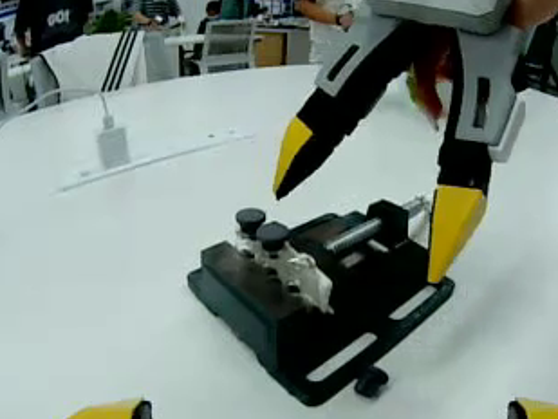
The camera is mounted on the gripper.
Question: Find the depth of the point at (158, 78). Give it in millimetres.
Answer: Approximately 1166 millimetres.

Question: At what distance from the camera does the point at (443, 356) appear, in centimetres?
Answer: Approximately 20.7 centimetres.

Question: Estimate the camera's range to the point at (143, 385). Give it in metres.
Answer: Approximately 0.191 metres.

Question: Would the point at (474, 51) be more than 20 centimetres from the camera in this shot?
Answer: No.

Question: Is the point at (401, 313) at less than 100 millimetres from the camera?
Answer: No.

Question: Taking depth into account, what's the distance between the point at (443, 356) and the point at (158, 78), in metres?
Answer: Approximately 1.201 metres.

